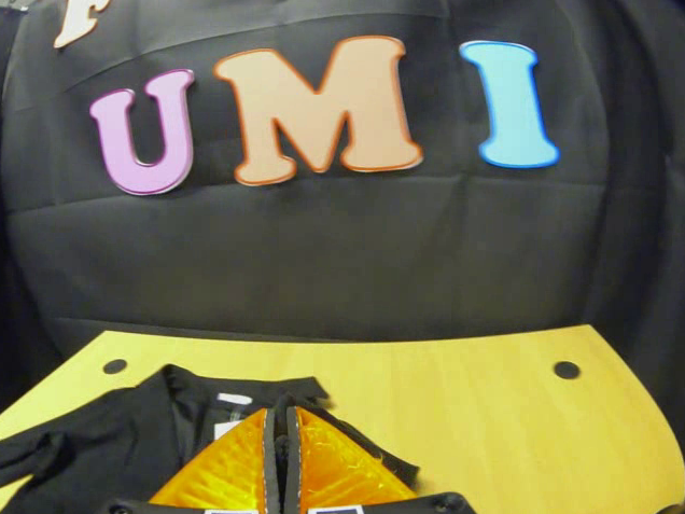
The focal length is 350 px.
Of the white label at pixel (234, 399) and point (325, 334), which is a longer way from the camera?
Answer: point (325, 334)
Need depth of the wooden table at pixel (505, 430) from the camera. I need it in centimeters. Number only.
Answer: 39.4
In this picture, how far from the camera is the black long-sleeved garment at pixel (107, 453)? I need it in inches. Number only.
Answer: 13.1
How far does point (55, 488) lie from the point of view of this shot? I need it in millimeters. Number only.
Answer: 231
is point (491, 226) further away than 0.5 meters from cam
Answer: yes
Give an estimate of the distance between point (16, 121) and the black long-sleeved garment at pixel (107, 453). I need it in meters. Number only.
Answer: 1.052
